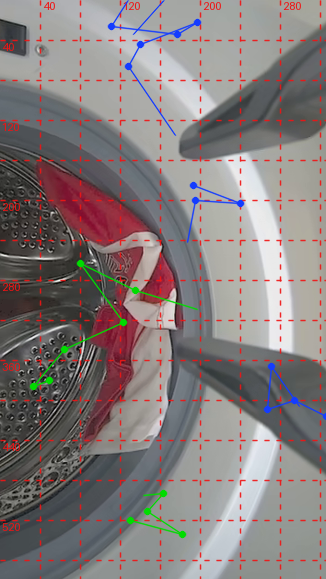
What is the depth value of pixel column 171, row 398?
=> Approximately 13.7 inches.
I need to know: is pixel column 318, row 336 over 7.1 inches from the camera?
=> Yes
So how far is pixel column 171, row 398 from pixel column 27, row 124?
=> Best guess: 8.6 inches.
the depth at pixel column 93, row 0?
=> Maybe 10.6 inches.
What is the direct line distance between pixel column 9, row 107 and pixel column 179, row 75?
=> roughly 5.0 inches
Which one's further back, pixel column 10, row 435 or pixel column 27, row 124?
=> Pixel column 10, row 435, by depth.
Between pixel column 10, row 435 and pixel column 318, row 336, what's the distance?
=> ~18.0 inches
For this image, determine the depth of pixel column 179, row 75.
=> 12.3 inches, roughly.
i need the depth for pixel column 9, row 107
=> About 10.0 inches.
